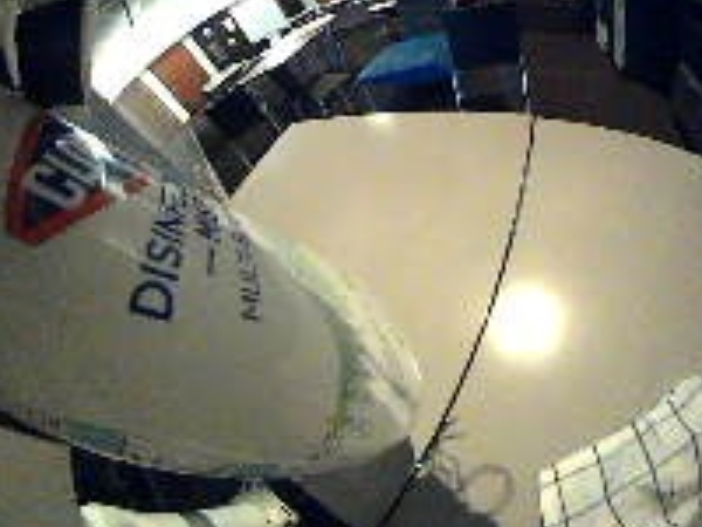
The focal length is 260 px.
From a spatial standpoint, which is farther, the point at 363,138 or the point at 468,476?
the point at 363,138

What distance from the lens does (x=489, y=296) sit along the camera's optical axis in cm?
35.6

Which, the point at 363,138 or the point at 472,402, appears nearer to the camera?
the point at 472,402

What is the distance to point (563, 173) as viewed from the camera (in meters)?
0.389

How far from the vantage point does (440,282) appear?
1.323 ft

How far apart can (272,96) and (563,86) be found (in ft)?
10.335

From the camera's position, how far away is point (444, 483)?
259 mm

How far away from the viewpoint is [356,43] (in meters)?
3.517

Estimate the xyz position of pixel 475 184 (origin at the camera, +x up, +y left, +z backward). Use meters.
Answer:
(0.150, -0.238, -0.463)

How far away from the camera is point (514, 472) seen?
230 mm

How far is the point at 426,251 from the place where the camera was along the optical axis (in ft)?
1.452

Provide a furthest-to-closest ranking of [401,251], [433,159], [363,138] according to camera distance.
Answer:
[363,138], [433,159], [401,251]

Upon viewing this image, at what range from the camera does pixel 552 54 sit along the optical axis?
1.844 meters

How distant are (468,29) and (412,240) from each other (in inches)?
56.15

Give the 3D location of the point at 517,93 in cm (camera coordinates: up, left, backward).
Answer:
(136.8, -135.1, -165.1)

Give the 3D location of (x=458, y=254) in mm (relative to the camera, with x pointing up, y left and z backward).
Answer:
(14, -175, -412)

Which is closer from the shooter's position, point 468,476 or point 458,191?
point 468,476

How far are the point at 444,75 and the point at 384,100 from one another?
3.358 ft

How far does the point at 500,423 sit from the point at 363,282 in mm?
304

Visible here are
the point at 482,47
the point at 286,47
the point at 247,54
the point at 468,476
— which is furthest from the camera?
the point at 247,54

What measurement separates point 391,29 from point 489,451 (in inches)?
171.41

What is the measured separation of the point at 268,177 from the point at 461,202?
2.095 ft

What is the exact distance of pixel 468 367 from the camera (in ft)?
1.089
